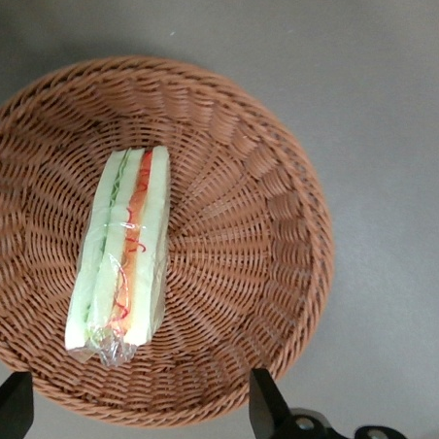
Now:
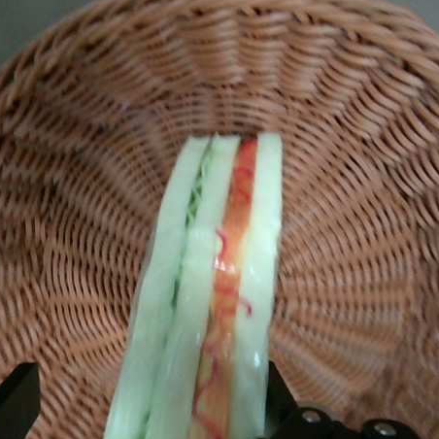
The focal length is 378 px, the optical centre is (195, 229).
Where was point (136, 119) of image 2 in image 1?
[80, 140]
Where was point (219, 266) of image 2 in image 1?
[128, 227]
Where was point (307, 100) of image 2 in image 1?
[187, 122]
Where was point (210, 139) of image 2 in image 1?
[125, 152]
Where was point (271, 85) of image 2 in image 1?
[164, 114]
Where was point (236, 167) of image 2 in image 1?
[141, 169]
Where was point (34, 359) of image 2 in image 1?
[24, 308]
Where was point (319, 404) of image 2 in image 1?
[219, 322]
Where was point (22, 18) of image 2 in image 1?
out of view
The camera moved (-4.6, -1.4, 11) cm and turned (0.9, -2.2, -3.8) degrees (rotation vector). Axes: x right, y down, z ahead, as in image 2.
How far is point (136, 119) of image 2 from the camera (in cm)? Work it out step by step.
In image 1: (80, 140)
Lens distortion: small
Corrected for the turn = (80, 140) rotated by (-0.9, 2.2, 3.8) degrees = (102, 140)
Disparity in x = 102 - 136 = -34 px
Pixels from centre = 102 - 195 = -93 px
Depth = (focal length · move right - pixels from centre · move ahead) / disparity = (378 · (-4.6) - (-93) · 11) / (-34) = (-1738.8 - (-1023)) / (-34) = -715.8 / (-34) = 21.1 cm
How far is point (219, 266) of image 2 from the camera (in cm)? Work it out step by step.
In image 1: (128, 227)
Lens distortion: small
Corrected for the turn = (128, 227) rotated by (-0.9, 2.2, 3.8) degrees = (143, 229)
Disparity in x = 143 - 219 = -76 px
Pixels from centre = 143 - 195 = -52 px
Depth = (focal length · move right - pixels from centre · move ahead) / disparity = (378 · (-4.6) - (-52) · 11) / (-76) = (-1738.8 - (-572)) / (-76) = -1166.8 / (-76) = 15.4 cm
